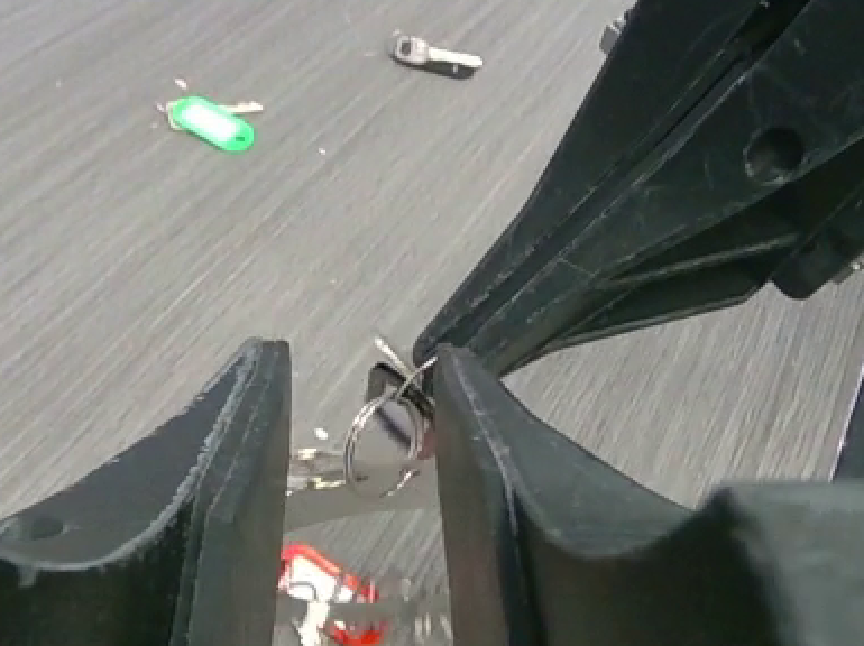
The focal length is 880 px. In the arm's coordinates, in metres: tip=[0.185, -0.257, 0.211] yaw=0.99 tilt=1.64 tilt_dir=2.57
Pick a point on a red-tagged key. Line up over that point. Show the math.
Red-tagged key: at (313, 577)
Spot straight below the gripper: (340, 505)
Error right in the picture ≈ -0.001 m
Error up in the picture ≈ 0.047 m (as if seen from straight overhead; perspective puts the point's pixel below the landing spot)
Picture right, in the arm's axes = (cos(yaw), sin(yaw)) = (cos(0.99), sin(0.99)) = (0.549, 0.836)
Picture up, in the arm's axes = (-sin(yaw), cos(yaw)) = (-0.836, 0.549)
Move = error right × picture right + error up × picture up = -0.001 × (0.549, 0.836) + 0.047 × (-0.836, 0.549) = (-0.040, 0.025) m
Target = tip + move = (0.185, -0.257) + (-0.040, 0.025) = (0.145, -0.232) m
Distance to move = √((-0.040)² + 0.025²) = 0.047 m
Lined up before moving (within 0.02 m)? 0.047 ≥ 0.02, so no
